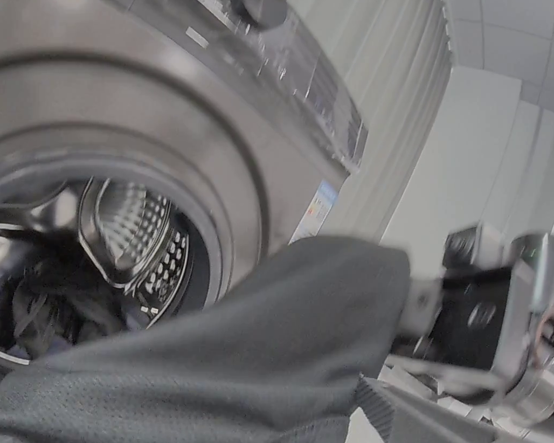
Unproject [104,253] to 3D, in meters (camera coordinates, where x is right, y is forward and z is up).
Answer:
(-0.342, 0.486, -0.060)

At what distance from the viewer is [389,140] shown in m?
1.820

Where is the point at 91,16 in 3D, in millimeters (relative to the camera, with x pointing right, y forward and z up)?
(-110, 130, 136)

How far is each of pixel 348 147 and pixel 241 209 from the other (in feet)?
0.612

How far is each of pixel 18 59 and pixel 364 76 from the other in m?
1.473

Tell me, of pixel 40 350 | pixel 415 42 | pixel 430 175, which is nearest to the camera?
pixel 40 350

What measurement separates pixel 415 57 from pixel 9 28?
7.209 feet

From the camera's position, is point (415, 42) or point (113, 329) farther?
point (415, 42)

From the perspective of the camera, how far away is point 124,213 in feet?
1.628

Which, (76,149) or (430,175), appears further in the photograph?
(430,175)

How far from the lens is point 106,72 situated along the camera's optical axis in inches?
6.13

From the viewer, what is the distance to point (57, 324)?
1.055 ft

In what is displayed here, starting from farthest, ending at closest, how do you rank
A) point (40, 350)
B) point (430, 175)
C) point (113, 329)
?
1. point (430, 175)
2. point (113, 329)
3. point (40, 350)

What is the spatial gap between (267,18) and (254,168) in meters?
0.143

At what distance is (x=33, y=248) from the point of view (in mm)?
366

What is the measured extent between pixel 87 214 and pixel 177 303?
0.802 ft

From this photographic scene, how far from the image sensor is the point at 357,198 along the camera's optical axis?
1778mm

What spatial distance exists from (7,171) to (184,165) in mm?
142

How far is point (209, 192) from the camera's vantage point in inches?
10.58

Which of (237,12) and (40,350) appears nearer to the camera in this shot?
(237,12)

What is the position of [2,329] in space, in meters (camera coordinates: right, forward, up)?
(-0.396, 0.265, -0.156)

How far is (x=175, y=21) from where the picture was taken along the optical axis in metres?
0.168

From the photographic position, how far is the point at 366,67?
1301mm
